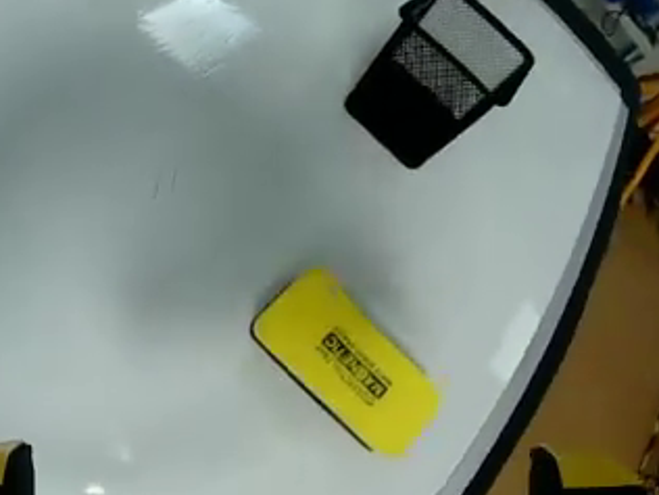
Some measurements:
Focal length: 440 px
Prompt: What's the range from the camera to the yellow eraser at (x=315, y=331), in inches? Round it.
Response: Somewhere near 9 inches.

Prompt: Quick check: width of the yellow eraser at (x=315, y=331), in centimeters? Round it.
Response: My estimate is 5 centimeters.

